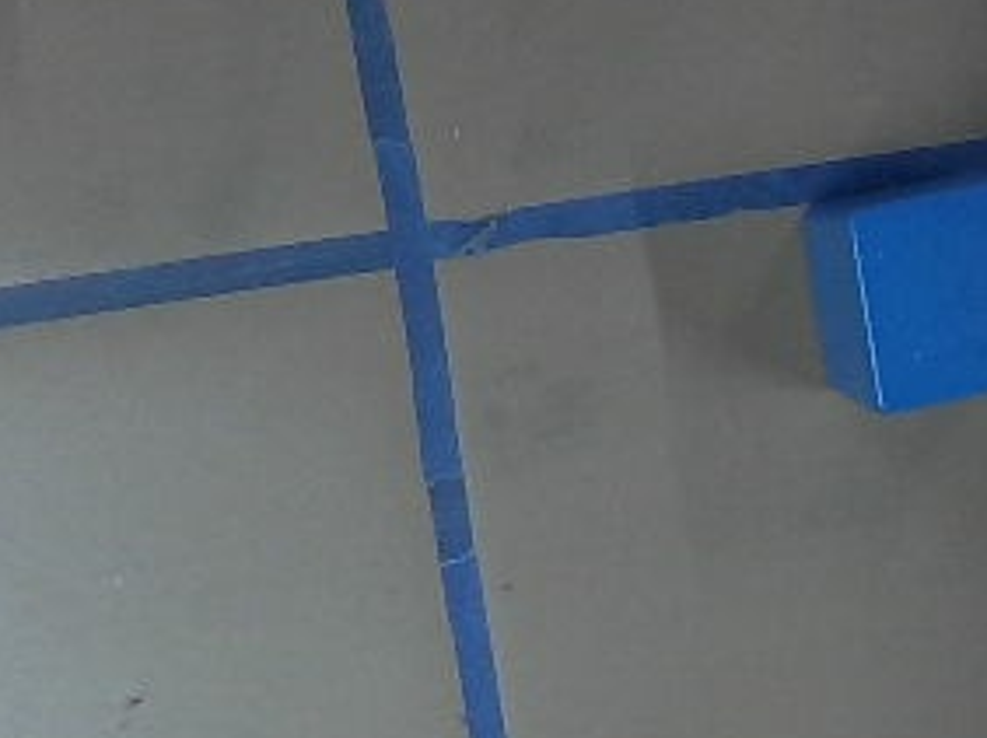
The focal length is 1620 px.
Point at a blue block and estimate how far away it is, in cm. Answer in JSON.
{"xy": [939, 288], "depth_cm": 38.2}
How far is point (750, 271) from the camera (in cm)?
42.6
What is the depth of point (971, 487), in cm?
44.5
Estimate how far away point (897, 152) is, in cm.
42.2
